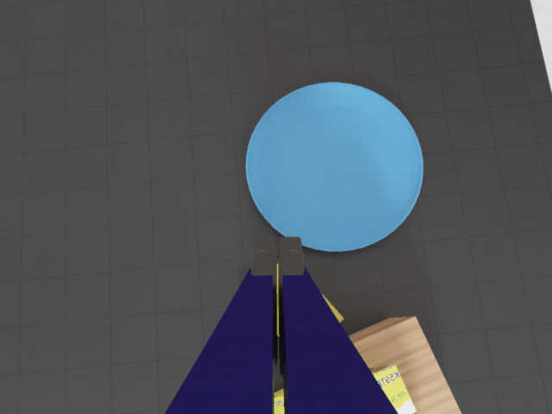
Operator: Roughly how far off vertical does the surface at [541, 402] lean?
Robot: 90 degrees
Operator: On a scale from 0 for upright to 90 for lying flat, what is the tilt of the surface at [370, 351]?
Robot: 90 degrees
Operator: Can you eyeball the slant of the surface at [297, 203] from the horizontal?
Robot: 0 degrees
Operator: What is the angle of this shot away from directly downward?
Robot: 13 degrees
